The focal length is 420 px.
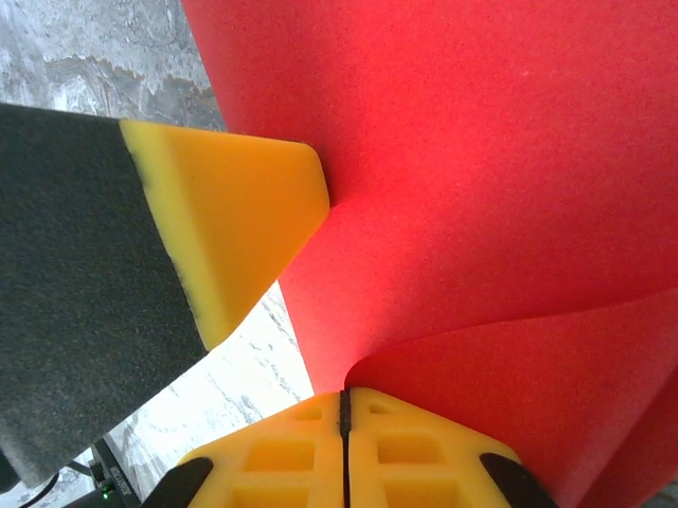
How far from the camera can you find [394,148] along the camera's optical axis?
7.2cm

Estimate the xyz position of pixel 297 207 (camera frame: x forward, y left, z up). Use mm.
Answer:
(77, 8, 9)

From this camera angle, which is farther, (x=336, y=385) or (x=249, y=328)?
(x=249, y=328)

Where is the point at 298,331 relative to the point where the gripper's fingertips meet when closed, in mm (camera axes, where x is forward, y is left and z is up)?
(15, 12, 15)

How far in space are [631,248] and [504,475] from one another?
3.5 cm

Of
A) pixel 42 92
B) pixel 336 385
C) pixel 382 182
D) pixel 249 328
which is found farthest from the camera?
pixel 42 92

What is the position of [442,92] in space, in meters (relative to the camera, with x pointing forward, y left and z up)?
(0.063, -0.016, 0.025)

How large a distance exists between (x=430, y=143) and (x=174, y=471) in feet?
0.21

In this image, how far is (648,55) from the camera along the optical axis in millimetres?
45

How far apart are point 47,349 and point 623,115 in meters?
0.08

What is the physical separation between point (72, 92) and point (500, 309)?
0.25 metres

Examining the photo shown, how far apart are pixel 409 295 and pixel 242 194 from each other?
3.5 centimetres

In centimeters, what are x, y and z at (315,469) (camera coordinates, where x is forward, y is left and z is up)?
(6.0, 0.4, -3.2)

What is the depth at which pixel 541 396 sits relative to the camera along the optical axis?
0.200 feet

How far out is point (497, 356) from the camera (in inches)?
2.57

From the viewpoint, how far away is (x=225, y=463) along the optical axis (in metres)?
0.06

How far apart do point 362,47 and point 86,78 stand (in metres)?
0.19

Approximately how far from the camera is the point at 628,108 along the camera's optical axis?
47 millimetres

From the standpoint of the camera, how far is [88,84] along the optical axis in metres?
0.20

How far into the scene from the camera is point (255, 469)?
67 millimetres

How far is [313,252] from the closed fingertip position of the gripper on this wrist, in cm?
3.7

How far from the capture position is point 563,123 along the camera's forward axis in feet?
0.17

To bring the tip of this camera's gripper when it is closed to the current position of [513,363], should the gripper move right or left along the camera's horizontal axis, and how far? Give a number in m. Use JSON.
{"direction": "right", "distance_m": 0.026}

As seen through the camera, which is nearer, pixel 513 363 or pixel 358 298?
pixel 513 363

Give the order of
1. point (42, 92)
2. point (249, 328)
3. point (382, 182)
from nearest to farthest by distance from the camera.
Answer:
1. point (382, 182)
2. point (249, 328)
3. point (42, 92)

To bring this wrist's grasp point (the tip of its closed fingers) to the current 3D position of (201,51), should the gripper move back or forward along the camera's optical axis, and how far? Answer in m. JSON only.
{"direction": "forward", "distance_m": 0.018}

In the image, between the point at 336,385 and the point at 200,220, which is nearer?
the point at 200,220
